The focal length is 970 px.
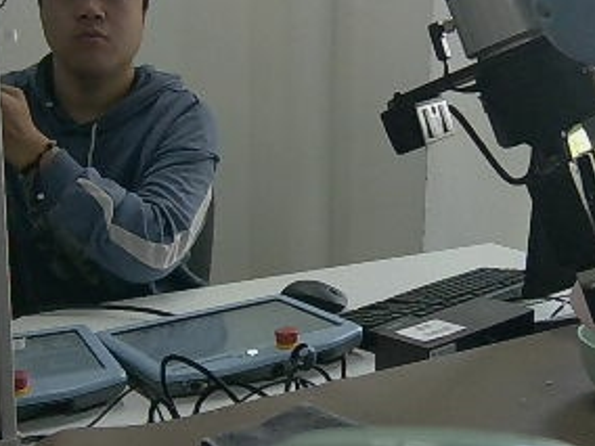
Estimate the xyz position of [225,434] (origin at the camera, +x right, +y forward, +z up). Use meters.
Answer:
(-0.055, 0.749, -0.162)

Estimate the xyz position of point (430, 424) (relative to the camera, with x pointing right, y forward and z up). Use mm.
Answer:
(112, 811, -169)

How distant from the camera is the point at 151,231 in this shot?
1388 millimetres

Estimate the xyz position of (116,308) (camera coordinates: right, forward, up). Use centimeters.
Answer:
(-26.7, 145.1, -12.7)

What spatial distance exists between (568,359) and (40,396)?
0.562m

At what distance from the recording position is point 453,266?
178.4cm

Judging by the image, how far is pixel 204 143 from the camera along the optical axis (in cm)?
154.4

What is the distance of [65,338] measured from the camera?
125.9 centimetres

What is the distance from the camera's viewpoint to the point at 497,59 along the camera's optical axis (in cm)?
58.7

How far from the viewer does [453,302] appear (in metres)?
1.438

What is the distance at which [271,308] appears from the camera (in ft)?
4.578

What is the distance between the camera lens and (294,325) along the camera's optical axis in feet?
4.306

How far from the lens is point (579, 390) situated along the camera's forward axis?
2.920 ft

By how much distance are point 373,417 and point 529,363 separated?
220 mm
